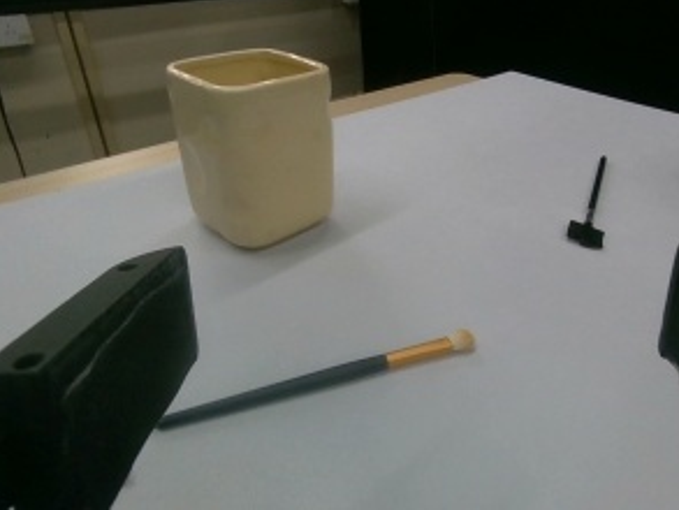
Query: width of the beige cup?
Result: 3.7 inches
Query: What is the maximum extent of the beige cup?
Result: 5.3 inches
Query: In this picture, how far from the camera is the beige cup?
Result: 10.8 inches
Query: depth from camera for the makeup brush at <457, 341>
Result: 10.2 inches
